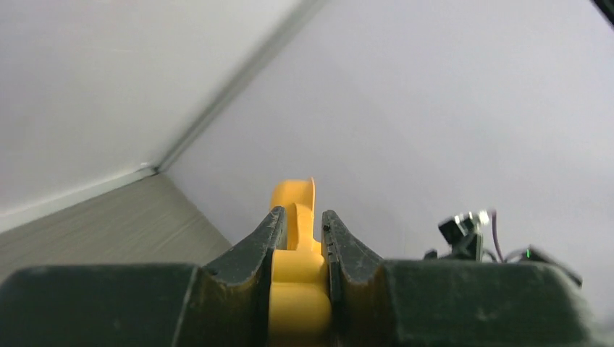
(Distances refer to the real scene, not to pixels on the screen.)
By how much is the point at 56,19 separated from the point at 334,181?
1.915ft

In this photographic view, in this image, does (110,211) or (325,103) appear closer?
(110,211)

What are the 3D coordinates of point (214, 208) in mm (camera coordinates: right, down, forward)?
(-242, 87, 823)

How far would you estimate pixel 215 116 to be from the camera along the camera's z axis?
2.484 feet

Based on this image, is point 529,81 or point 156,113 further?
point 529,81

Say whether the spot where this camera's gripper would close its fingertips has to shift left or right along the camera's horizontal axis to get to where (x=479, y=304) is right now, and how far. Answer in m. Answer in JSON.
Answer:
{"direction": "right", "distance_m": 0.020}

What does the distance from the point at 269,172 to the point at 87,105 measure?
0.429 meters

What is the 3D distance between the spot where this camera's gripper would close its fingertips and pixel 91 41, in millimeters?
333

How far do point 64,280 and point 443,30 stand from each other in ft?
2.476

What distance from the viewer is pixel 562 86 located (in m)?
0.635

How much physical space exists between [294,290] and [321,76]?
0.679 meters

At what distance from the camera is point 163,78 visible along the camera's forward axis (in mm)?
501

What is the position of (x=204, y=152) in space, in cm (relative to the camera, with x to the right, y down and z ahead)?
(-25.9, -5.8, 79.4)

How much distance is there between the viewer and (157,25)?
1.297 ft

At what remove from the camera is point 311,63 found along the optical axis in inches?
27.67

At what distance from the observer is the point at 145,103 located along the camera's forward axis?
0.519 metres

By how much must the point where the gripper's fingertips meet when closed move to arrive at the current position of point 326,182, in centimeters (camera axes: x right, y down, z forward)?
(5.2, -0.1, 61.4)

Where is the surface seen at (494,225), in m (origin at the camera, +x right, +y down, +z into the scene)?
(0.439, 0.116, 0.723)

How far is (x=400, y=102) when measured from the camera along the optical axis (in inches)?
27.32

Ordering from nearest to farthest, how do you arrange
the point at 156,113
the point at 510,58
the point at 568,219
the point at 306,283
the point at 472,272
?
the point at 472,272 → the point at 306,283 → the point at 156,113 → the point at 510,58 → the point at 568,219

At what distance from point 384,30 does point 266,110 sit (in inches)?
12.37

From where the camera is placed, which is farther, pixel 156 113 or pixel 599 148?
pixel 599 148

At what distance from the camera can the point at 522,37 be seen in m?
0.625

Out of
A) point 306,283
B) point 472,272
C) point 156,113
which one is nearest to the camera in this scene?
point 472,272

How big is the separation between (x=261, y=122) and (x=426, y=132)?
0.384 metres

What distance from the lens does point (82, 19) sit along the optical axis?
0.300 metres

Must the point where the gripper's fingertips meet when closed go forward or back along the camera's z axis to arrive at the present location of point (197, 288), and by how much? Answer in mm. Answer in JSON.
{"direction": "back", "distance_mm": 113}
